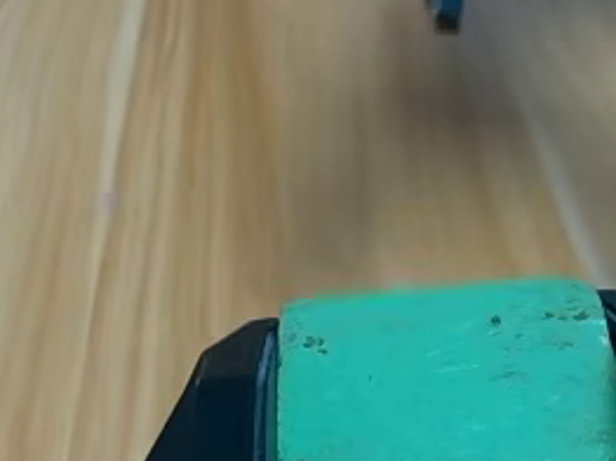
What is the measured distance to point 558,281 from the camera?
11.7 centimetres

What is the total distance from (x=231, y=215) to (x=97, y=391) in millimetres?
72

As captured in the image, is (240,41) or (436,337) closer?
(436,337)

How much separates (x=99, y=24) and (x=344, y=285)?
0.565 ft

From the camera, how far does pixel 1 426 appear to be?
22.8cm

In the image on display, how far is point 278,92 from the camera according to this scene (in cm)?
32.7

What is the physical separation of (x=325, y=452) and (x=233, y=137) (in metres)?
0.21

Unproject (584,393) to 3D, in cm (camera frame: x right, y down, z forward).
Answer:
(3.2, 1.9, 10.5)

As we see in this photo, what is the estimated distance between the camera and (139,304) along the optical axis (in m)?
0.26

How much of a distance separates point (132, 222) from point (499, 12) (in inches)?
6.49

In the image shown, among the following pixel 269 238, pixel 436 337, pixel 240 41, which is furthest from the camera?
pixel 240 41

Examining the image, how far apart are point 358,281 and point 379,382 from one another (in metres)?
0.15

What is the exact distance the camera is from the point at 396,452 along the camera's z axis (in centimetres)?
10.3

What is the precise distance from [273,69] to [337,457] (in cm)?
24.8

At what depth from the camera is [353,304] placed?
4.64 inches

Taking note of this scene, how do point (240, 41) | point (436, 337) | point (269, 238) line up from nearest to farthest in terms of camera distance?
point (436, 337) < point (269, 238) < point (240, 41)

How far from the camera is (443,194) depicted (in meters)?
0.28

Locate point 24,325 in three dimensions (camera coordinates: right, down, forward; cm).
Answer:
(-7.7, 2.6, 25.3)

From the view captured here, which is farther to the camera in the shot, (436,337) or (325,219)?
(325,219)

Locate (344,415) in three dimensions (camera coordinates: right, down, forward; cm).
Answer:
(0.4, 2.1, 10.7)

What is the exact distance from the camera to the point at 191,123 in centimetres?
31.7

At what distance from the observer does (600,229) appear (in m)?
0.27
